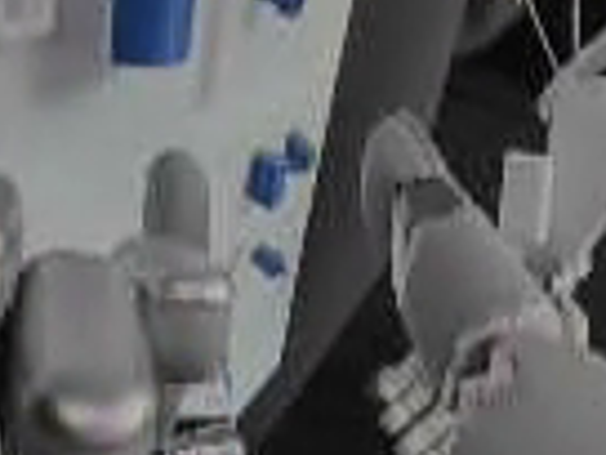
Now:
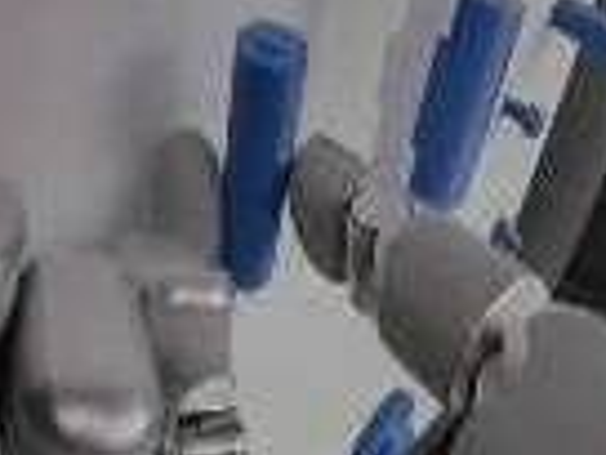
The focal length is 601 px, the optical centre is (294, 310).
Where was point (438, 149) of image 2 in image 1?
out of view
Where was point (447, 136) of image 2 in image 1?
out of view
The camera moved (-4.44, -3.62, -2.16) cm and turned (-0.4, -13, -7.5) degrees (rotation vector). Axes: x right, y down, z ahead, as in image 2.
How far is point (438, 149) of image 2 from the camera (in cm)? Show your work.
Match in image 1: out of view, so can't triangulate
Depth ≈ 18.2 cm
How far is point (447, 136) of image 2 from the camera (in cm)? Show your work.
Match in image 1: out of view, so can't triangulate
Depth ≈ 17.9 cm
